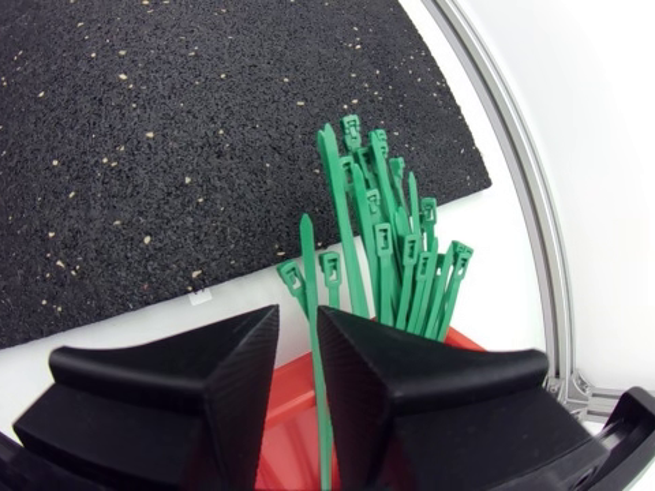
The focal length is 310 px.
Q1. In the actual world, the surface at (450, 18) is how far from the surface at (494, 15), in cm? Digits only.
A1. 7.0

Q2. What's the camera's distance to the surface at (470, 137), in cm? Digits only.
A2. 30.6

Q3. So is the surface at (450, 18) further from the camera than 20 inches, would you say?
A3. no

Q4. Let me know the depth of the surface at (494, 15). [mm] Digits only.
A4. 307

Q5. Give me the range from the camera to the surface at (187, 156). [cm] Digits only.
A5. 18.4

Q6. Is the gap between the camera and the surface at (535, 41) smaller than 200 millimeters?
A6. no

